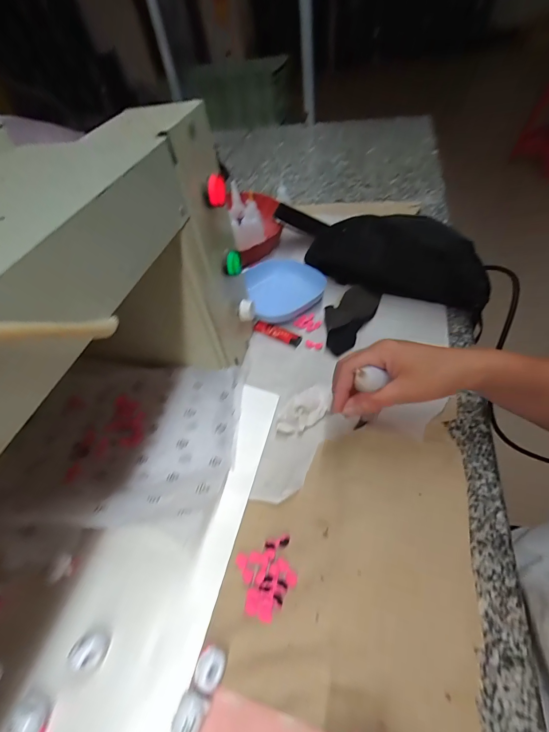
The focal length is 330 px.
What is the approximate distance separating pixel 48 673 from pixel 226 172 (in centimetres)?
105.4

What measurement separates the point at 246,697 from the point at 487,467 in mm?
291

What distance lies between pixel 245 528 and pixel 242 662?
98 millimetres

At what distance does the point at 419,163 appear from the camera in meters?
0.775

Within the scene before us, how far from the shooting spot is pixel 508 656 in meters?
0.249

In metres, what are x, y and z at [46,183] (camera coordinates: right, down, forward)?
(-0.219, -0.175, 0.321)

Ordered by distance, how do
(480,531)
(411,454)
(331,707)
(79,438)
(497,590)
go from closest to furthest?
(331,707), (497,590), (480,531), (411,454), (79,438)

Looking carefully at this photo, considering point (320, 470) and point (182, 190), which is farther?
point (320, 470)

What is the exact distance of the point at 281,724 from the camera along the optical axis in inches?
9.39

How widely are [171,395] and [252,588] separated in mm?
230

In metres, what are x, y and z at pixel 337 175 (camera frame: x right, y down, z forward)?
(0.161, -0.489, 0.860)

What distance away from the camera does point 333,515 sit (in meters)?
0.323

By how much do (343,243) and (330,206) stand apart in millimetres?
282

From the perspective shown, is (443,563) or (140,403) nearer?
(443,563)

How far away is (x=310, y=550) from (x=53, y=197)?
41.8 cm

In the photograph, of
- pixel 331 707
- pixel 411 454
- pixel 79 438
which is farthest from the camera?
pixel 79 438

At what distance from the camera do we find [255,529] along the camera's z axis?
1.056 feet

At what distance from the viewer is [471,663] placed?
24.9 cm

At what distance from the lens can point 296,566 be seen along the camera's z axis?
0.299m

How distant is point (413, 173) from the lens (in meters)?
0.767

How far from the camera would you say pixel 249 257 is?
60.7 cm

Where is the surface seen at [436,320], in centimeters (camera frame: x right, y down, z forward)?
(22.7, -6.4, 47.0)

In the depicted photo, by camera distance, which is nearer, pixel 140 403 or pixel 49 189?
pixel 49 189
